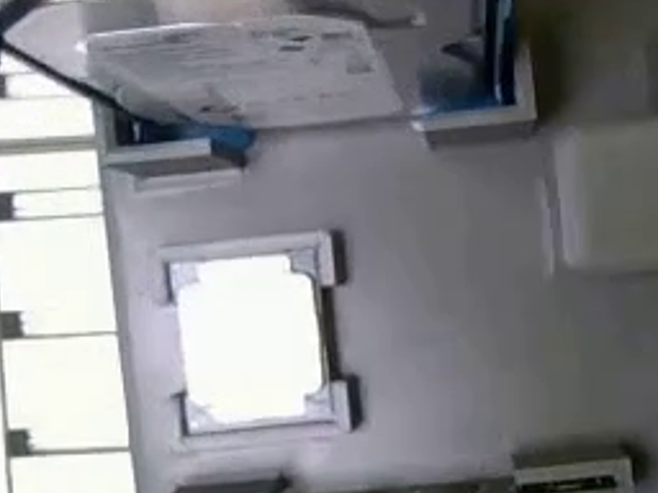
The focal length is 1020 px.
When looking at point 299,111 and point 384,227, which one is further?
point 384,227

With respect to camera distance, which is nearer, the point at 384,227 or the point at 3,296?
the point at 384,227

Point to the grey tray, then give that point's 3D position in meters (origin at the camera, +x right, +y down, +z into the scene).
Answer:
(484, 365), at (0.050, 0.038, 0.320)

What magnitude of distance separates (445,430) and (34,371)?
5.48 inches

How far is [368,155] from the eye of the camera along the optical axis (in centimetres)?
32.7

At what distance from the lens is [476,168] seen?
323 millimetres

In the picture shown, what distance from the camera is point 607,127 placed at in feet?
0.60

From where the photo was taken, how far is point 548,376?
0.32m

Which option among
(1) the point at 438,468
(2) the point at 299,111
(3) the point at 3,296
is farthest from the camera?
(3) the point at 3,296

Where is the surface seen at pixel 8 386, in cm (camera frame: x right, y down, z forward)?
(-10.6, 4.7, 35.2)

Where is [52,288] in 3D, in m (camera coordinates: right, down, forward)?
(-0.091, 0.015, 0.350)

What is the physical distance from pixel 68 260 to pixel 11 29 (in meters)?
0.15

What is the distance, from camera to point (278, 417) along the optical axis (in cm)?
31.9

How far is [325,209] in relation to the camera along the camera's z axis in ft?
1.08

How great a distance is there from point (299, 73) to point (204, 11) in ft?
0.18

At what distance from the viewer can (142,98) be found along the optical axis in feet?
0.89

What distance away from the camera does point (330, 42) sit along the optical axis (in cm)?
23.0

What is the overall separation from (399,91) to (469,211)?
55 mm
